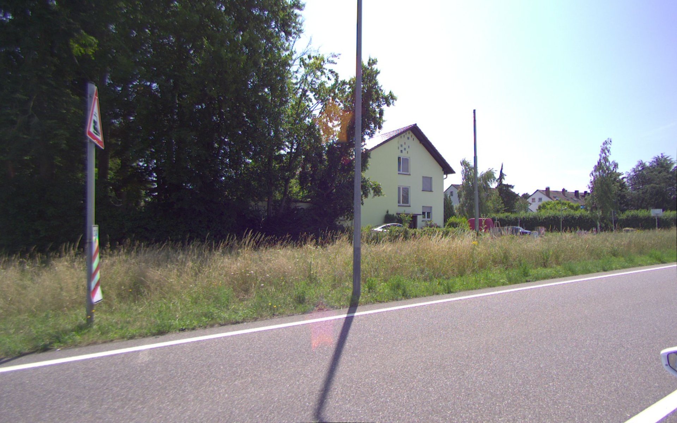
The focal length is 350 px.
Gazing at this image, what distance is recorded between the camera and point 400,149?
31428mm

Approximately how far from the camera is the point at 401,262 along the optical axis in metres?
8.83

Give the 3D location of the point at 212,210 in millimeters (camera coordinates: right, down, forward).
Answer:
(-6422, -178, 17263)

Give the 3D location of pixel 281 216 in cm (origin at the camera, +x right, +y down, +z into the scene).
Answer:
(-336, 13, 1954)

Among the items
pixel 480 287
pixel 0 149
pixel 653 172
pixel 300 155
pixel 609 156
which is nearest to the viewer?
pixel 480 287

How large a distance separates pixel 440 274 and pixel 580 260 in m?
5.36

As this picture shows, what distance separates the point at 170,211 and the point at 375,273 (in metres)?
12.4

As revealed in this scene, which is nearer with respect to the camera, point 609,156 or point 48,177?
point 48,177

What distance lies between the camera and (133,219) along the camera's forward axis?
15720 millimetres

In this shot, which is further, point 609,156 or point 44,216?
point 609,156

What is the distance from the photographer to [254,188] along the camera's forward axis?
1635 centimetres

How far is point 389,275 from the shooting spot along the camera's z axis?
6.98 m

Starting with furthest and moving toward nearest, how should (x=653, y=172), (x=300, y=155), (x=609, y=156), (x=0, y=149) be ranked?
(x=653, y=172)
(x=609, y=156)
(x=300, y=155)
(x=0, y=149)

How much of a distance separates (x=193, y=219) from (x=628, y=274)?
16763 millimetres

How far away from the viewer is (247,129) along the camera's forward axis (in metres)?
13.2

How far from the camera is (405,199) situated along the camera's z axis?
1267 inches

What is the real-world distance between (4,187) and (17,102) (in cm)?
397

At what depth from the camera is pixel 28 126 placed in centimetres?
1291

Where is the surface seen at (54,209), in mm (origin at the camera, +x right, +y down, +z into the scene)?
(-11743, -177, 14210)

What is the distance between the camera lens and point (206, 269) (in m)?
6.63

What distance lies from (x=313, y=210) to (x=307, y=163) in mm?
3828

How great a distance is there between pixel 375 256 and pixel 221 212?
36.7ft

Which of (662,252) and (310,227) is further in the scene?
(310,227)
